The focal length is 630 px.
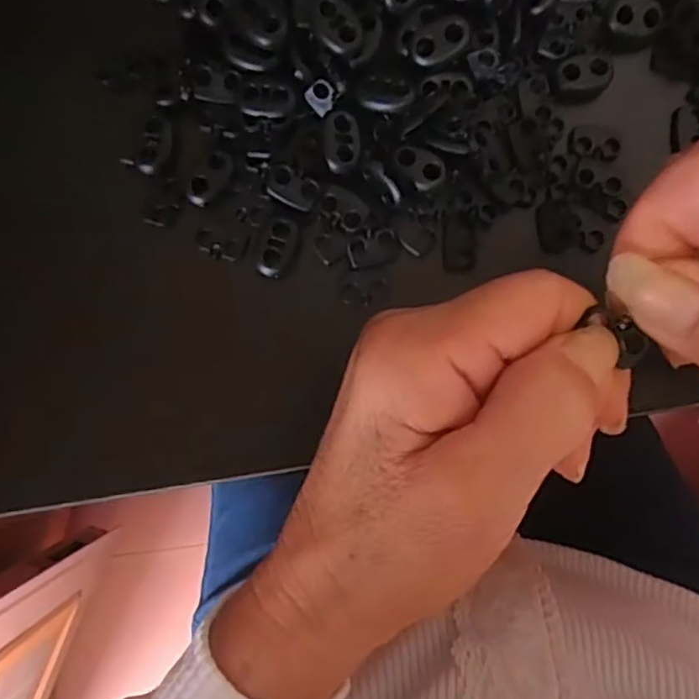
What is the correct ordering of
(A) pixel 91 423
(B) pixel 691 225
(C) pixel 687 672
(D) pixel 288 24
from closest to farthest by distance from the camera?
(B) pixel 691 225
(D) pixel 288 24
(C) pixel 687 672
(A) pixel 91 423

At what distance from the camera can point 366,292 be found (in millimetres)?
221

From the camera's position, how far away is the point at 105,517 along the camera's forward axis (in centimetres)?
85.8

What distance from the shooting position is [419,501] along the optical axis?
0.471ft

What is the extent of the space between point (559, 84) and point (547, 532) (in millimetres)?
259

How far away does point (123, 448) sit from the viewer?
1.814 ft

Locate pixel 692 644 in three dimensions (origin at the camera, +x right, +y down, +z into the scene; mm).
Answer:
(175, 151, 322)

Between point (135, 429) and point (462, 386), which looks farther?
point (135, 429)

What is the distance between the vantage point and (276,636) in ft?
0.547

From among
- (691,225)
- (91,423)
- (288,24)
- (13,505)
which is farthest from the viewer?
(91,423)

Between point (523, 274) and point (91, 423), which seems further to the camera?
point (91, 423)

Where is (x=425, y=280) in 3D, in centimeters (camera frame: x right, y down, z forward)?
(2.7, -2.5, 22.8)

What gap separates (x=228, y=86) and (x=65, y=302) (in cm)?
33.7

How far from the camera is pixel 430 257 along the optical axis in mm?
227

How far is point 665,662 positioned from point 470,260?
0.218m

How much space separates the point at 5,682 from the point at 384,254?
66.7 cm

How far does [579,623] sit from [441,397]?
0.215 m

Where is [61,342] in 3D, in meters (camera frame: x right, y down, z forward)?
(-0.227, -0.006, 0.498)

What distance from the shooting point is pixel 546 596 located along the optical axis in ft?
1.029

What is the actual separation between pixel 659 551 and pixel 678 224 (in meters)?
0.304

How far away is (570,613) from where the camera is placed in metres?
0.306

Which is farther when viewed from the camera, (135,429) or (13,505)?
(135,429)

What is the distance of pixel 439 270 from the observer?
0.228 m
